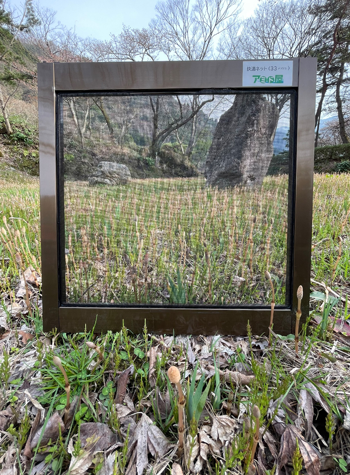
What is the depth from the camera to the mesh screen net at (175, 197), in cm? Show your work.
Edges: (58, 197), (292, 197)
Real span across the line of sight ~ 27.3 cm
Span in the image = 292 - 58 = 234 px
Focal length ~ 290 px
Depth = focal length * real span / span in the image = 290 * 27.3 / 234 = 33.8 cm
